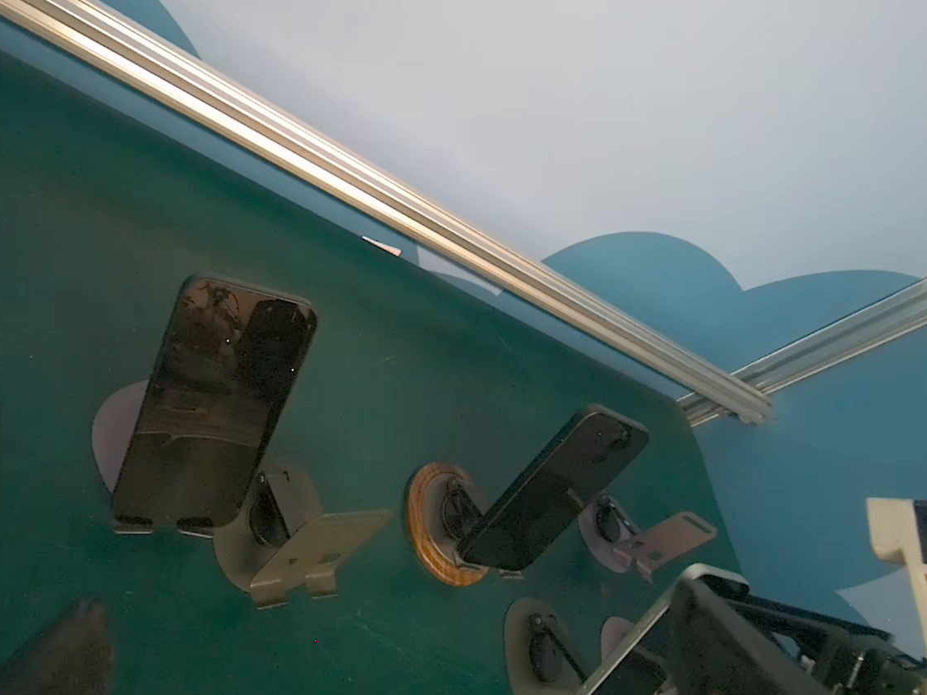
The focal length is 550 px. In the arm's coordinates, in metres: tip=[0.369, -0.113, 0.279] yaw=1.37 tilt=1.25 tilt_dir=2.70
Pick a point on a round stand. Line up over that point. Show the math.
Round stand: pixel (437, 477)
Where the gripper would land: below the image
Error right in the image ~ 0.238 m
Error up in the image ~ 0.169 m
Image right, in the arm's axes = (cos(yaw), sin(yaw)) = (cos(1.37), sin(1.37)) = (0.199, 0.980)
Image up, in the arm's axes = (-sin(yaw), cos(yaw)) = (-0.980, 0.199)
Move = error right * image right + error up * image up = 0.238 * (0.199, 0.980) + 0.169 * (-0.980, 0.199) = (-0.118, 0.267) m
Goal = tip + move = (0.369, -0.113) + (-0.118, 0.267) = (0.251, 0.154) m
Distance to move = sqrt((-0.118)**2 + 0.267**2) = 0.292 m
Lined up before moving (within 0.02 m)? 0.292 >= 0.02, so no
